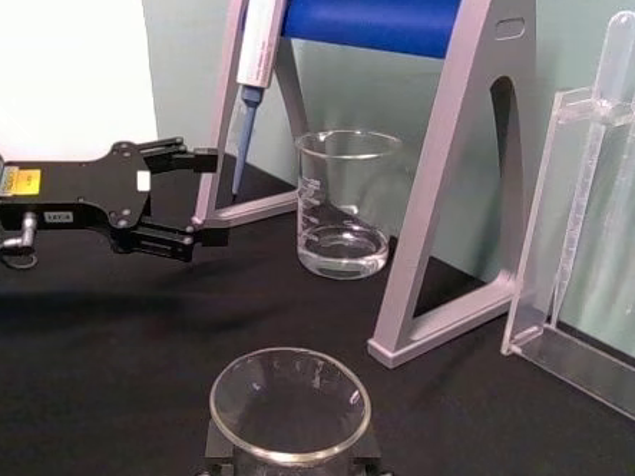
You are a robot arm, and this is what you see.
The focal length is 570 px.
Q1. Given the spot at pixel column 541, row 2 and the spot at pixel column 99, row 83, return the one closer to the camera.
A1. The spot at pixel column 541, row 2

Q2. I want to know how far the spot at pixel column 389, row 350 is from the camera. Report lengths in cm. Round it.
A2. 40 cm

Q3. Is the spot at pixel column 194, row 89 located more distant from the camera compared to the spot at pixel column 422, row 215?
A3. Yes

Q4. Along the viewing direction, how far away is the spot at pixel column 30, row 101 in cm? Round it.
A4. 91 cm

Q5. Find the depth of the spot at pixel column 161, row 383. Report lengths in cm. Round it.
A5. 38 cm

